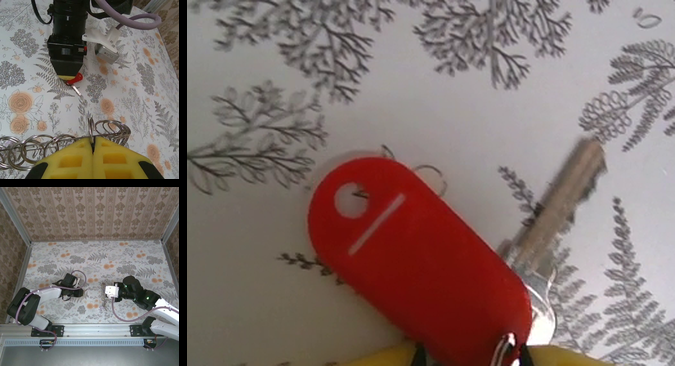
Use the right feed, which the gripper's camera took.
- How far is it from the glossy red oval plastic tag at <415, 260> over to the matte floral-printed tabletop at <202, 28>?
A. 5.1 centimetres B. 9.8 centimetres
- A. 5.1 centimetres
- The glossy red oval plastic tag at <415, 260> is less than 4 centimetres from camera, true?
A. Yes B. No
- B. No
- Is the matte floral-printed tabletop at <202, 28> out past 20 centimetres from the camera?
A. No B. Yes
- A. No
